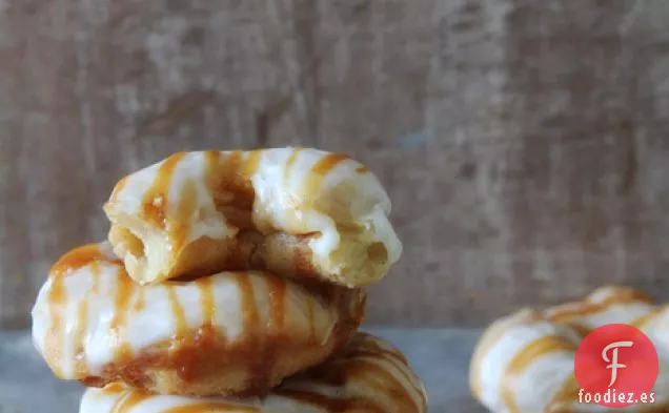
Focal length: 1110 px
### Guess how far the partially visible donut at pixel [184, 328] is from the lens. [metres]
0.276m.

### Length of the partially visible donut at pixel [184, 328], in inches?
3.2in.

